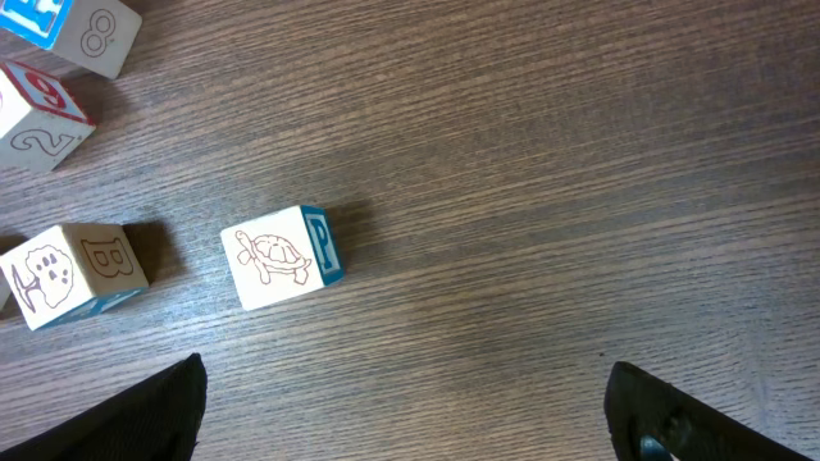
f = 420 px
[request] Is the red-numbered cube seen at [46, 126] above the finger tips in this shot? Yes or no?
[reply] yes
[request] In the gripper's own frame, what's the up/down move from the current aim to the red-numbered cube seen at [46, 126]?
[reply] 4 centimetres up
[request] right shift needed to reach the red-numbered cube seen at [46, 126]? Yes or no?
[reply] no
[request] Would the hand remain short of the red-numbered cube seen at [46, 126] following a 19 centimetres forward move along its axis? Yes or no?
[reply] no
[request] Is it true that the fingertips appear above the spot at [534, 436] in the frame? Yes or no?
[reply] yes
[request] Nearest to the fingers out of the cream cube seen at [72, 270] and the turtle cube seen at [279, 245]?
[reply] the turtle cube
